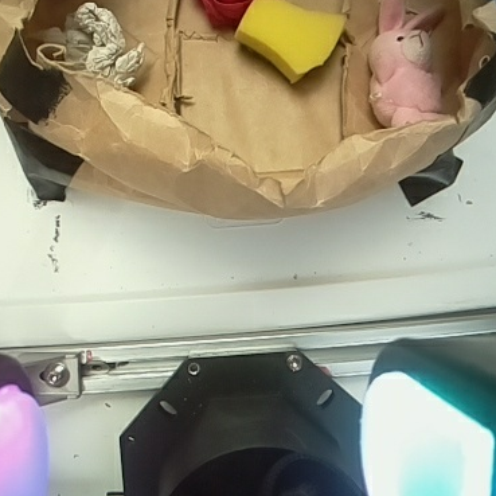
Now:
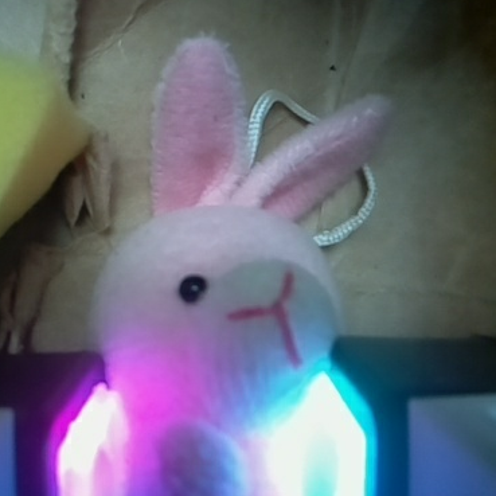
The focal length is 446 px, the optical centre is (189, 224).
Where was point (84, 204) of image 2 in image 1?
[350, 37]
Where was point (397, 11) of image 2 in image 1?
out of view
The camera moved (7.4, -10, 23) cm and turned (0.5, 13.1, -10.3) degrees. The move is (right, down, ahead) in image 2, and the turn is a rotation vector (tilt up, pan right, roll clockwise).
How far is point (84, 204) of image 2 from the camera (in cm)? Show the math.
In image 1: (350, 37)
Lens distortion: small
Corrected for the turn = (350, 37) rotated by (-0.5, -13.1, 10.3) degrees = (270, 74)
Parallax in x = 270 - 84 = 186 px
Pixels from centre = 270 - 189 = 81 px
Depth = (focal length * move right - pixels from centre * move ahead) / parallax = (446 * 7.4 - 81 * 23) / 186 = (3300.4 - 1863) / 186 = 1437.4 / 186 = 7.7 cm
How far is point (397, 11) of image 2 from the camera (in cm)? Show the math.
In image 1: out of view, so can't triangulate
Depth: about 7.6 cm
